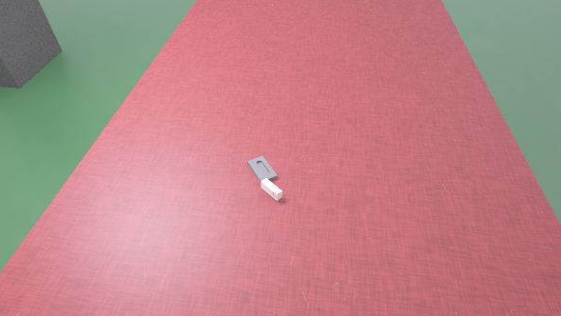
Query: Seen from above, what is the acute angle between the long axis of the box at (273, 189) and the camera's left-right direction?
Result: 45°
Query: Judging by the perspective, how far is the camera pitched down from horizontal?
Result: 45°
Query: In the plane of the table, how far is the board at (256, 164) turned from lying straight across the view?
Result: 60°
